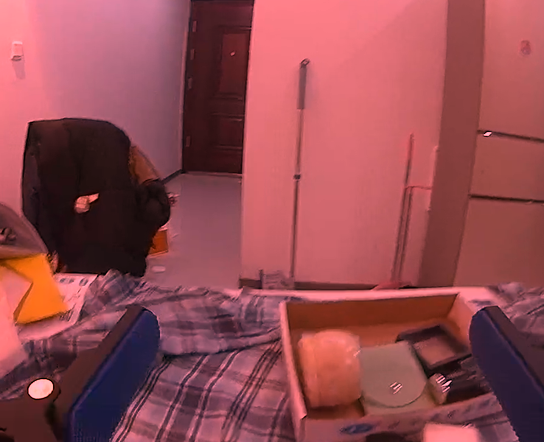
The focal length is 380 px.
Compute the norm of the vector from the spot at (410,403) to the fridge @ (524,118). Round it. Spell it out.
One hundred twenty-nine centimetres
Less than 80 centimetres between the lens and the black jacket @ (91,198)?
Nope
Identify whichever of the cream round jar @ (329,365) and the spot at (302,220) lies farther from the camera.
The spot at (302,220)
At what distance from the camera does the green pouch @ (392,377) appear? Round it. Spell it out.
Thirty-four centimetres
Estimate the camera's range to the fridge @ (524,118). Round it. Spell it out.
One hundred fourteen centimetres
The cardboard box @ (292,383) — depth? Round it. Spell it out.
Thirty-one centimetres
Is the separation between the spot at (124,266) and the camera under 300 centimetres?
Yep
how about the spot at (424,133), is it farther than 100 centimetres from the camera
Yep
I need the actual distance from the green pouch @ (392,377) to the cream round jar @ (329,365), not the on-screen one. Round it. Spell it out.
Nine centimetres
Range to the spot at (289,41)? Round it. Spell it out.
One hundred sixty-two centimetres
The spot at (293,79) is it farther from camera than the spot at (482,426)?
Yep
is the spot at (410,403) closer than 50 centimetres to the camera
Yep
